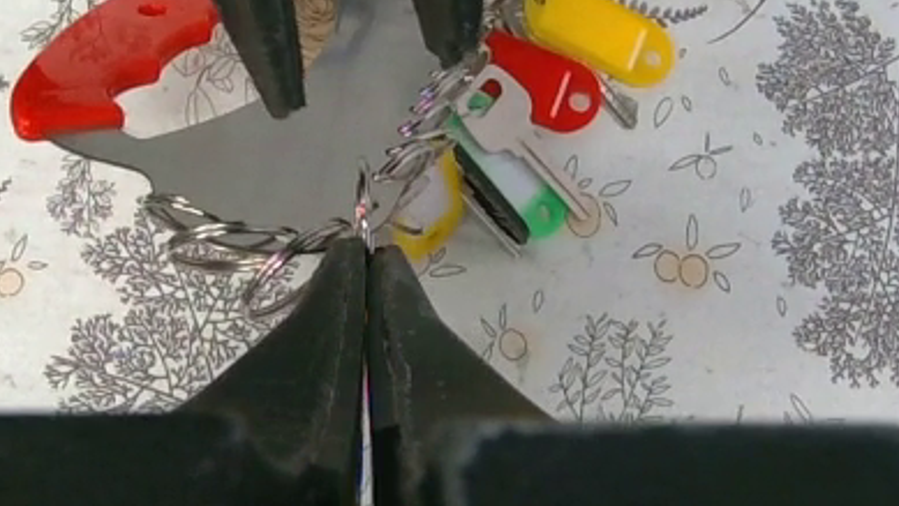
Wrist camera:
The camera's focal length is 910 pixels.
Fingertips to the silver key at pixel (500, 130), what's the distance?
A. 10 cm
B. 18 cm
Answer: A
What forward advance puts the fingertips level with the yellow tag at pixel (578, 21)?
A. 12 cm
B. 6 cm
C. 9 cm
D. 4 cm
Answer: A
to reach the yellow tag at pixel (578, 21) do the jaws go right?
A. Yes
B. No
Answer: A
